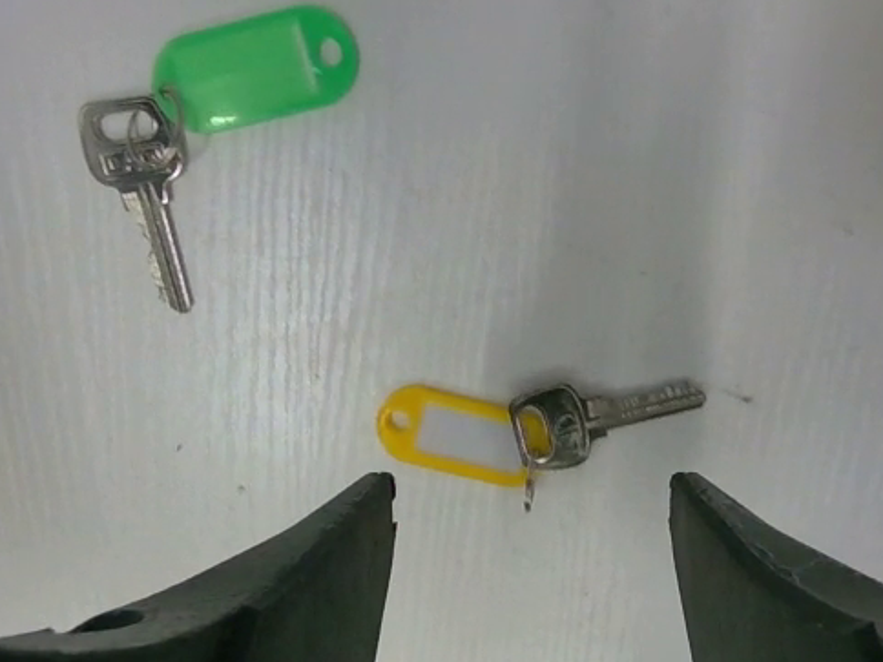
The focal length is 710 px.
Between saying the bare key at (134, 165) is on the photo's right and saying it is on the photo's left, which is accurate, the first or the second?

the second

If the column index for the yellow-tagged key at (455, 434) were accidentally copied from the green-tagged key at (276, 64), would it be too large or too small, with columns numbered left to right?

too small

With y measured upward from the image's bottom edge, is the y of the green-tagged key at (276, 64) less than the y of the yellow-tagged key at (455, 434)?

no

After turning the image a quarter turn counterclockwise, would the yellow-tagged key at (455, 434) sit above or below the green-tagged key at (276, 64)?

above

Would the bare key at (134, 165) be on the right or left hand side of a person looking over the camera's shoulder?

left

